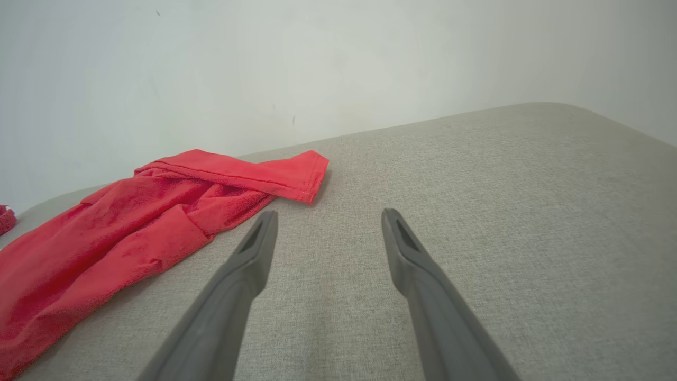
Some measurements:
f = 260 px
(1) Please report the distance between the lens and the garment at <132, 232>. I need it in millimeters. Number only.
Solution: 242
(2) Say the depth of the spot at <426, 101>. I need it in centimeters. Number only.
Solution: 55.5
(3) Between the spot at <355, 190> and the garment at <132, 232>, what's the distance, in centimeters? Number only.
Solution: 22.2
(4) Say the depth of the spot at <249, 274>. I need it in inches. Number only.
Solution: 3.3
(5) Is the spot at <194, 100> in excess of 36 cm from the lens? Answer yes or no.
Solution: yes
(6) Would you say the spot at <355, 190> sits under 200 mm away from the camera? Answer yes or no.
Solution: no
